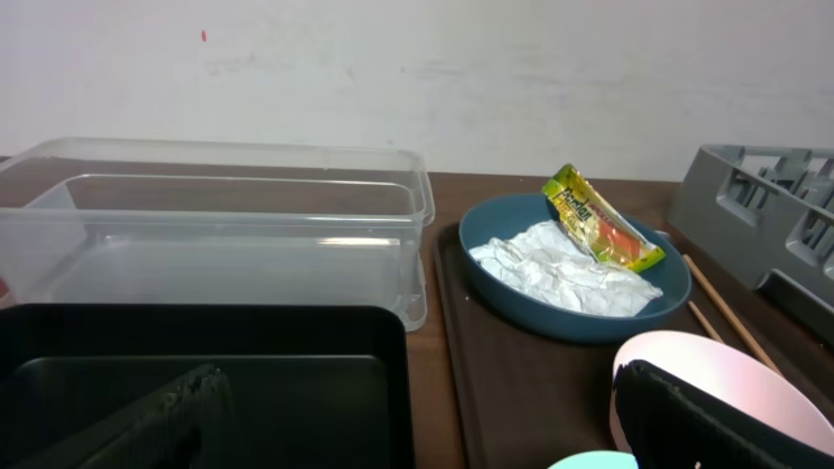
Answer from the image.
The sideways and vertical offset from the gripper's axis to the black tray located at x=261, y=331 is 113 mm to the left and 122 mm down.
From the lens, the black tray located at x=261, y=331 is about 301 mm away.
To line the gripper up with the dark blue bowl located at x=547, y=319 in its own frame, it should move 98 mm to the right and 129 mm down.
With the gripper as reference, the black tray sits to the left.
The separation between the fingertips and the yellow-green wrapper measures 389 mm.
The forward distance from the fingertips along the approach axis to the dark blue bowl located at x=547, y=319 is 193 mm.
